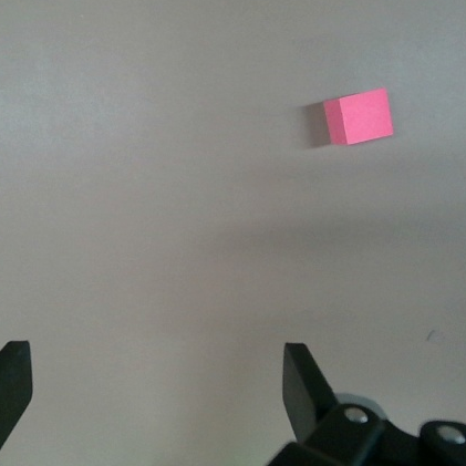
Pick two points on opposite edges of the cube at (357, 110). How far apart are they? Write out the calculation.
True size ~ 5.9 cm
Edge pixels: (353, 94), (364, 140)
Apparent size = sqrt((364 - 353)**2 + (140 - 94)**2) = 47 px
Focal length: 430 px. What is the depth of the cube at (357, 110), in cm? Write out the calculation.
Depth = focal length * true size / apparent size = 430 * 5.9 / 47 = 54.0 cm
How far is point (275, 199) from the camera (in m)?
0.605
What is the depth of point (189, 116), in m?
0.585
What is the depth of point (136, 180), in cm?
60.0
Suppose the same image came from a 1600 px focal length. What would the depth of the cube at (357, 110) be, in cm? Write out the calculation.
Depth = focal length * true size / apparent size = 1600 * 5.9 / 47 = 200.9 cm
